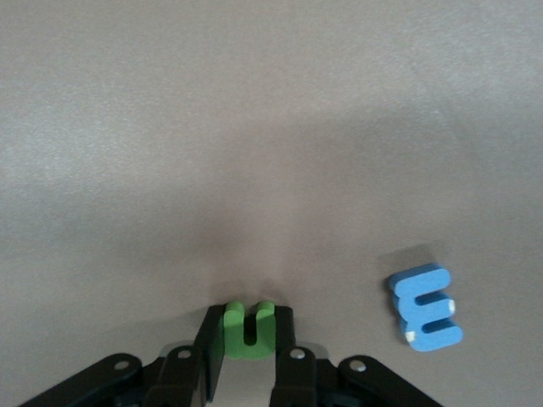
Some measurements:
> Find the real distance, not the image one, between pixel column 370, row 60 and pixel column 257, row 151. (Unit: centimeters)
about 5.7cm
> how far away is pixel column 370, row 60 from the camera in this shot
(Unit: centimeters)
about 13.8cm
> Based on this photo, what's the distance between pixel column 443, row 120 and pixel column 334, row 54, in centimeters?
about 5.1cm
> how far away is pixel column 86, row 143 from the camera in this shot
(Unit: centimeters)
about 14.3cm
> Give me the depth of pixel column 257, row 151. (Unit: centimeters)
about 14.4cm
